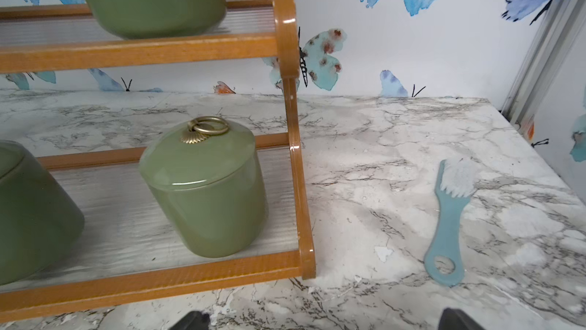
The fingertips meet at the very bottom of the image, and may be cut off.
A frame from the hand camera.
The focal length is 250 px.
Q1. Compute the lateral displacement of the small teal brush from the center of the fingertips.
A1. Right by 164 mm.

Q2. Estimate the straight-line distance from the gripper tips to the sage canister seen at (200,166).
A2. Approx. 109 mm.

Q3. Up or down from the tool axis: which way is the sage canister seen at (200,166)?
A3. Up.

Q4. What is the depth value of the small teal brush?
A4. Approx. 295 mm.

